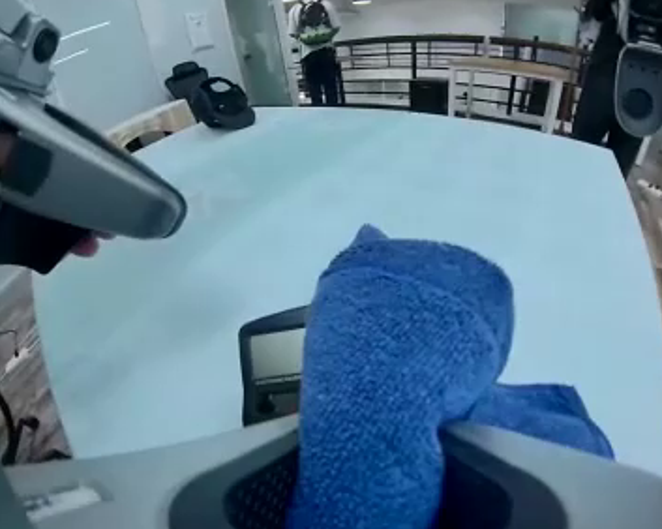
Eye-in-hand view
Q1. Is the blue cloth located at (389, 349) less than 0.2 m from the camera?
A1. Yes.

Q2. camera to point (511, 117) distance pls
Measure in m.
A2. 2.678 m.

Q3. Is the distance from the camera to point (621, 244) greater than the distance to point (368, 310)?
A3. Yes.

Q4. Where along the depth axis is point (306, 406), counting from the camera (m)?
A4. 0.077 m.

Q5. Quick one: depth of point (334, 415) (m)?
A5. 0.072 m.

